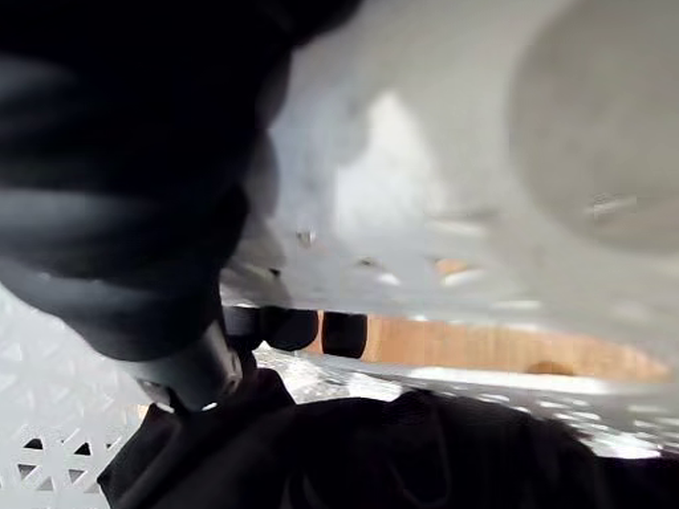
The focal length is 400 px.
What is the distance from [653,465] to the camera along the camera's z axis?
0.14 meters

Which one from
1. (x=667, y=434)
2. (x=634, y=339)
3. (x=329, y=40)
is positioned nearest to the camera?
(x=329, y=40)

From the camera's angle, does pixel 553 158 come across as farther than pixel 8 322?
No

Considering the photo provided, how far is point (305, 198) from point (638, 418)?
112 millimetres

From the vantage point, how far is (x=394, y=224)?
63 millimetres

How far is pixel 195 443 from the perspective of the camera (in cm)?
10.8

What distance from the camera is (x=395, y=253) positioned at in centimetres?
7.0

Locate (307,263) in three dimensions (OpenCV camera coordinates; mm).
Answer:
(-7, 2, 80)

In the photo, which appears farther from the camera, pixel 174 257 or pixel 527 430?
pixel 527 430

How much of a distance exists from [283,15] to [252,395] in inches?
4.35

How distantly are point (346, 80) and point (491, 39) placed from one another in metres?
0.02

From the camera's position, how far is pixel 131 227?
0.158 feet

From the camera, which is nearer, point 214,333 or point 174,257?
point 174,257

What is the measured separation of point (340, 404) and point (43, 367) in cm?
12.7

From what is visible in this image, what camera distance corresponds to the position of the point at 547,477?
0.13 metres

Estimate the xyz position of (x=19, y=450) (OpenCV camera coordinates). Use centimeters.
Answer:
(-13.2, 8.1, 15.5)

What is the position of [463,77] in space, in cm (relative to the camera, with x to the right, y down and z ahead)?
(1.3, -1.9, 4.6)

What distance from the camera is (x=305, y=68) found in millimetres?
49

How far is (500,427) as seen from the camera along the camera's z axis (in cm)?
13.4

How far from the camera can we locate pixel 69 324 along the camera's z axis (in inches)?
2.31

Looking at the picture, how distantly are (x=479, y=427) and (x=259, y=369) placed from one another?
0.261 ft

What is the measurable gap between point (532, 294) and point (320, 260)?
0.04 metres

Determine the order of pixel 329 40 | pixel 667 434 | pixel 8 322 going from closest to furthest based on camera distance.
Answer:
pixel 329 40 < pixel 667 434 < pixel 8 322
